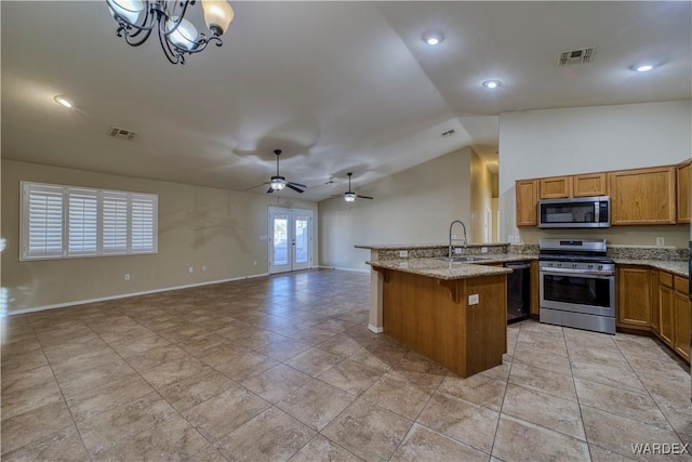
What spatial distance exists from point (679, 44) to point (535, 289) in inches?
115

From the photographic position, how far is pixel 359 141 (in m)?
5.45

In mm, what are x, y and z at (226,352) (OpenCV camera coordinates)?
(-1275, 1293, 3057)

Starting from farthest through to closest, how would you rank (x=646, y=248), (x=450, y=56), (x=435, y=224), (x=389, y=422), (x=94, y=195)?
(x=435, y=224)
(x=94, y=195)
(x=646, y=248)
(x=450, y=56)
(x=389, y=422)

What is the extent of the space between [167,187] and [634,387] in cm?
776

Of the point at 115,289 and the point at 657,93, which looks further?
the point at 115,289

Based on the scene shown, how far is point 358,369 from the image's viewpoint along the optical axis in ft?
8.67

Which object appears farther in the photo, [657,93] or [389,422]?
[657,93]

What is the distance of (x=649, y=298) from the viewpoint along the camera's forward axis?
3.27m

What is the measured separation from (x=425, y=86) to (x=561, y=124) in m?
2.30

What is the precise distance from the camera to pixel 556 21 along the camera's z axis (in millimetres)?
2471

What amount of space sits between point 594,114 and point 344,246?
6958mm

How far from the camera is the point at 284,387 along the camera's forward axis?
2355 mm

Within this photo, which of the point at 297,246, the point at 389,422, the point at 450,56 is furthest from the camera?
the point at 297,246

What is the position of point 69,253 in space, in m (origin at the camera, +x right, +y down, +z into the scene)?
(-4.90, 0.40, 5.08)

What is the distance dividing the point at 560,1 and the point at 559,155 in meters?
2.69

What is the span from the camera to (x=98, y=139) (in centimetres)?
419

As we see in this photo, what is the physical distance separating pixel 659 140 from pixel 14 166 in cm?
952

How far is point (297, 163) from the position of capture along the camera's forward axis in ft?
20.6

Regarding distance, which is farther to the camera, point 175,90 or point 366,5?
point 175,90

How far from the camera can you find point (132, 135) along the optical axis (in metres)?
4.19

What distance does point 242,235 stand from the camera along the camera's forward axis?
7914 millimetres

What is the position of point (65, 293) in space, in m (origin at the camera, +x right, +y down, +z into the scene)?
(-4.95, 1.11, 5.05)
